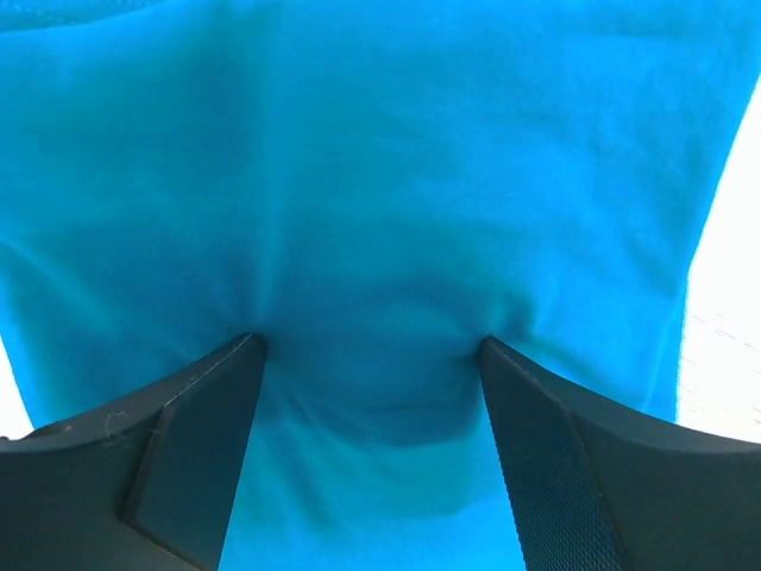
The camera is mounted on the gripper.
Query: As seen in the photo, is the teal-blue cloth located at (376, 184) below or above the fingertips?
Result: In the photo, the teal-blue cloth located at (376, 184) is above the fingertips.
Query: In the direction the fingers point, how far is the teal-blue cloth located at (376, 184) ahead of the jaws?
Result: 25 mm in the pointing direction.
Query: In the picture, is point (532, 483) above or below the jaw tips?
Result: Point (532, 483) appears below the jaw tips in the picture.
